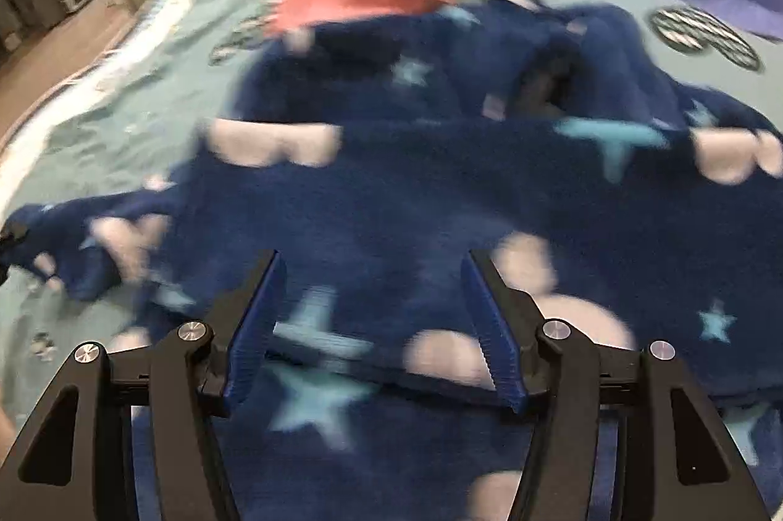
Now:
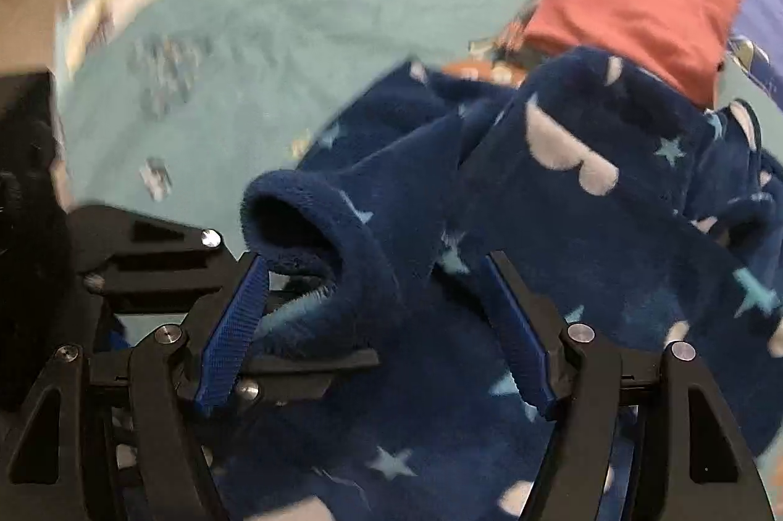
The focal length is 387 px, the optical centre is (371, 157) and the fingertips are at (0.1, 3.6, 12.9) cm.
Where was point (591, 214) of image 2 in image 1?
[319, 184]
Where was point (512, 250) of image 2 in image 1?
[230, 261]
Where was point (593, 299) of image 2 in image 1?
[357, 272]
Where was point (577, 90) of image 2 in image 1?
[265, 81]
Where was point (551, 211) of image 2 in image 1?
[264, 204]
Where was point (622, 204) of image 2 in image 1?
[360, 155]
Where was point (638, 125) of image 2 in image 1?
[367, 75]
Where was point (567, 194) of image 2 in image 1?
[283, 180]
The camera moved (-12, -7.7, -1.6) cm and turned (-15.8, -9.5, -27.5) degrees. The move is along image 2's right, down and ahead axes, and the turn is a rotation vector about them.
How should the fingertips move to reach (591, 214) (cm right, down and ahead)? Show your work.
In image 1: (319, 184)
Lens distortion: too large to triangulate
Estimated depth ≈ 20.1 cm
Right of the camera ≈ 13.1 cm
Down from the camera ≈ 3.4 cm
Offset = (right, down, depth) − fingertips = (13.1, 3.4, 20.1) − (0.1, 3.6, 12.9) = (13.0, -0.2, 7.2) cm
Is that point where the fingertips would close? no
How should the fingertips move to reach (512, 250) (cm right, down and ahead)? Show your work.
In image 1: (230, 261)
Lens distortion: too large to triangulate
Estimated depth ≈ 19.6 cm
Right of the camera ≈ 7.7 cm
Down from the camera ≈ 5.0 cm
Offset = (right, down, depth) − fingertips = (7.7, 5.0, 19.6) − (0.1, 3.6, 12.9) = (7.6, 1.4, 6.7) cm
Is that point where the fingertips would close? no
